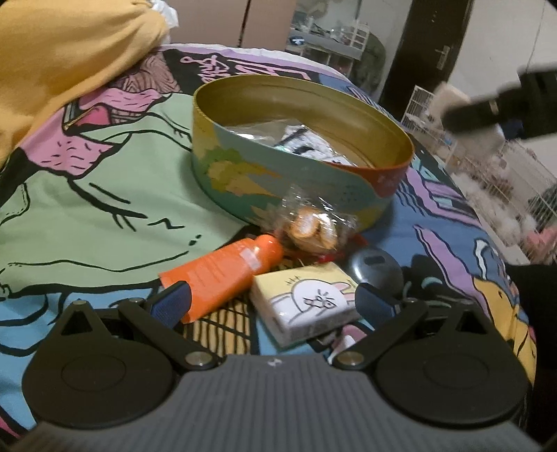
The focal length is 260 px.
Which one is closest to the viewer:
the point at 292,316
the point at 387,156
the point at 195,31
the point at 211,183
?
the point at 292,316

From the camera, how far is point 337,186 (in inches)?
8.11

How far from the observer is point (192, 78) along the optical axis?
50.0cm

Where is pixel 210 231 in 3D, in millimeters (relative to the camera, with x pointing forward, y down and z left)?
(226, 9, 58)

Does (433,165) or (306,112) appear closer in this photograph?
(306,112)

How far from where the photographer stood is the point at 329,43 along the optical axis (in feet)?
6.898

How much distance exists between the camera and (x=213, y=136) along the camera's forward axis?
0.701ft

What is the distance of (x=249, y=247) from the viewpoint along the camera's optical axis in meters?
0.194

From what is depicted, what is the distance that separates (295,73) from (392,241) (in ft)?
2.113

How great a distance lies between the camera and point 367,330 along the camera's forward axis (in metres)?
0.174

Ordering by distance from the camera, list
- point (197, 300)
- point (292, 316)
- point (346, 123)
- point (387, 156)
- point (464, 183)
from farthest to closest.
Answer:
point (464, 183) > point (346, 123) > point (387, 156) > point (197, 300) > point (292, 316)

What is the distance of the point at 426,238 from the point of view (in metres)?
0.282

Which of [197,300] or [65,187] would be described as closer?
[197,300]

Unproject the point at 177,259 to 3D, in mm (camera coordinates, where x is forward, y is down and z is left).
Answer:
(202, 31, 81)

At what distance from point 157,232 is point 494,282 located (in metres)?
0.399

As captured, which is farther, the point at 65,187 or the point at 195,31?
the point at 195,31

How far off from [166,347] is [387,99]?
10.529 ft

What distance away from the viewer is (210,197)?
0.855ft

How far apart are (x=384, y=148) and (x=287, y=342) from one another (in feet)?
1.029

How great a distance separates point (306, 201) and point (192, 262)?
0.102m

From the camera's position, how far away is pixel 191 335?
0.476 ft

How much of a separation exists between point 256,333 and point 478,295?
247mm

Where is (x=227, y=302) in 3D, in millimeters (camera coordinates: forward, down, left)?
(179, 58, 35)
